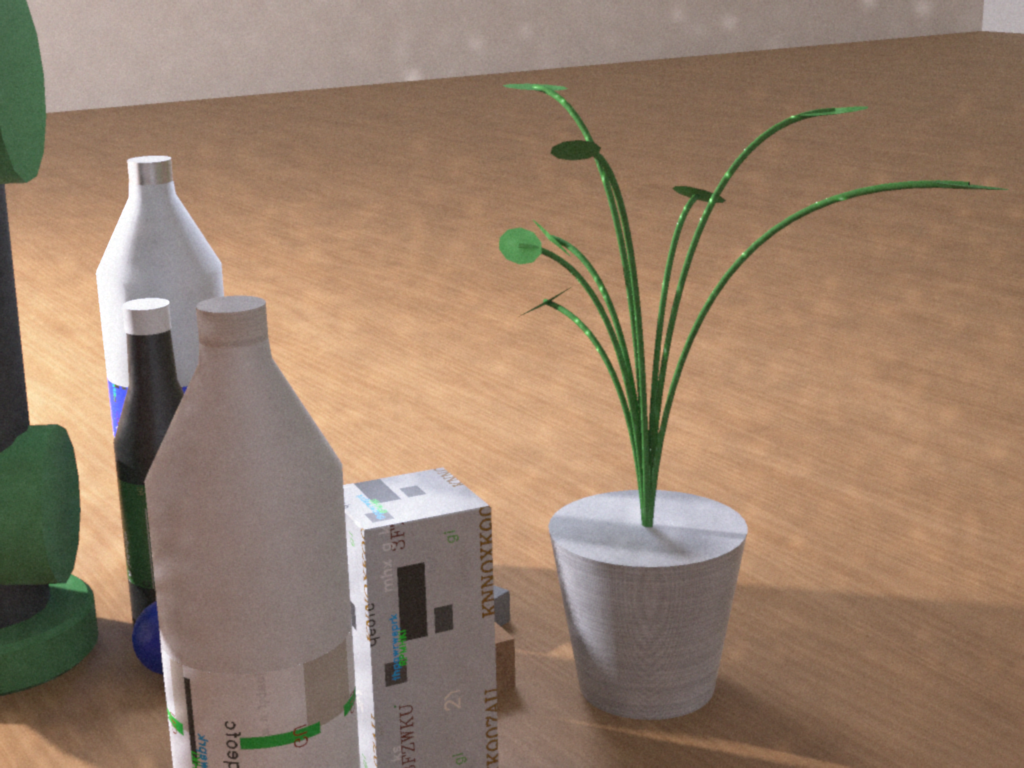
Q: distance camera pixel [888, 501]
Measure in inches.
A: 49.0 inches
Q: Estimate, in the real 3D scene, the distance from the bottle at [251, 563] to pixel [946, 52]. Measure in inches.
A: 187.7 inches
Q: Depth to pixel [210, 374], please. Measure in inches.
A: 25.6 inches
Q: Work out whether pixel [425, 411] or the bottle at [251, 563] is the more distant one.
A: pixel [425, 411]
